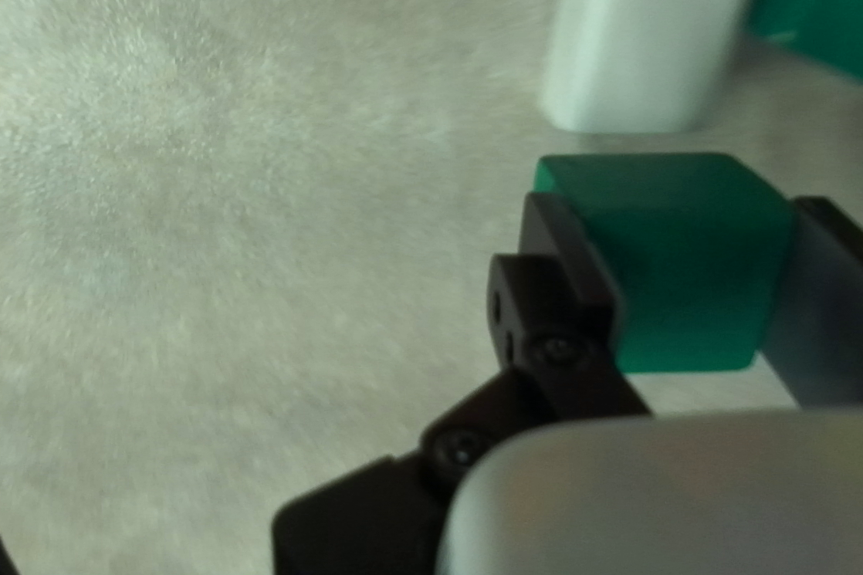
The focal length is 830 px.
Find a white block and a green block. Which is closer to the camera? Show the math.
White block: pixel (653, 18), depth ≈ 19.0 cm
Green block: pixel (668, 248), depth ≈ 14.9 cm
Comparison: 14.9 < 19.0
Answer: green block
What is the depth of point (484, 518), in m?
0.074
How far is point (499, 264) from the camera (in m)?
0.147
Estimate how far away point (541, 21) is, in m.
0.214
